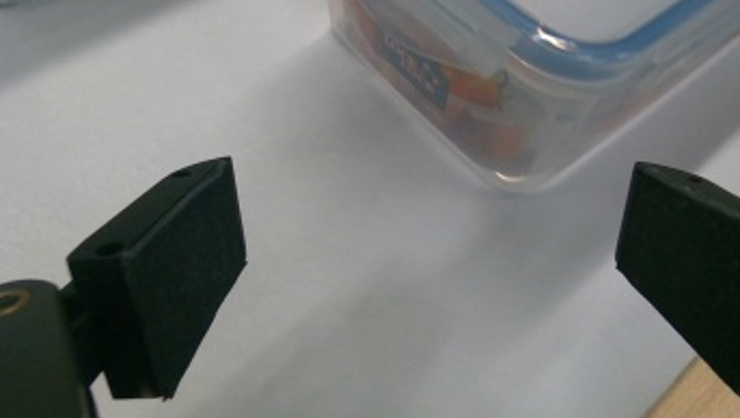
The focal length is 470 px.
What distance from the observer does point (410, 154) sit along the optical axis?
165 millimetres

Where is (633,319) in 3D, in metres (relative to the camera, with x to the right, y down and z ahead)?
(0.078, 0.033, 0.134)

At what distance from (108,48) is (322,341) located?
0.149 meters

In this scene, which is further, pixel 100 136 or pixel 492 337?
pixel 100 136

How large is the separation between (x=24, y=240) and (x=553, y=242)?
0.545 ft

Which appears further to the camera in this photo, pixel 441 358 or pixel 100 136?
pixel 100 136

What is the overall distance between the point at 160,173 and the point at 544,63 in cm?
12.8

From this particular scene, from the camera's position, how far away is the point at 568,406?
4.88 inches

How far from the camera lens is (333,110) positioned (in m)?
0.175

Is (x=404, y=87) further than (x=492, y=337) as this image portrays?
Yes

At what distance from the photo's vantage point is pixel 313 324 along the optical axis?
0.447 ft

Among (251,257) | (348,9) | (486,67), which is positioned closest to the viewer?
(486,67)

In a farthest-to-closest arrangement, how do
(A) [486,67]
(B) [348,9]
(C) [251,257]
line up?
(B) [348,9] → (C) [251,257] → (A) [486,67]

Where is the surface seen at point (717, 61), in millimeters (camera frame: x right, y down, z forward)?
(146, -62, 185)

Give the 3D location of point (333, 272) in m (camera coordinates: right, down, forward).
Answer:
(-0.011, 0.019, 0.144)

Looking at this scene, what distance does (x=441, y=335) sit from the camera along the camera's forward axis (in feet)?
0.440

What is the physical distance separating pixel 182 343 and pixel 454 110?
106mm

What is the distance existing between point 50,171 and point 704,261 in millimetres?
188

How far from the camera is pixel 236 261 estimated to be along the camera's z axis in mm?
105

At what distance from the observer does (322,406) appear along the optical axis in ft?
0.413

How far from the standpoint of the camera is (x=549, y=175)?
0.157 metres

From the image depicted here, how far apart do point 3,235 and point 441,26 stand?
0.148 m

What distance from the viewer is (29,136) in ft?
0.562
